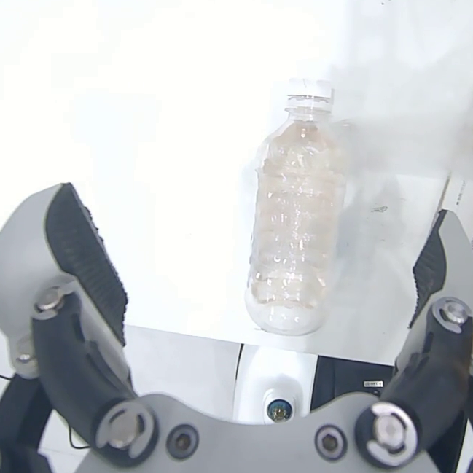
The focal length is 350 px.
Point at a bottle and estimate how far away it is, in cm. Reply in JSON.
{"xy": [299, 194], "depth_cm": 22.7}
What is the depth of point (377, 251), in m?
0.295
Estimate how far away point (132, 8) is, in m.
0.259
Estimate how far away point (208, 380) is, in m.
1.067
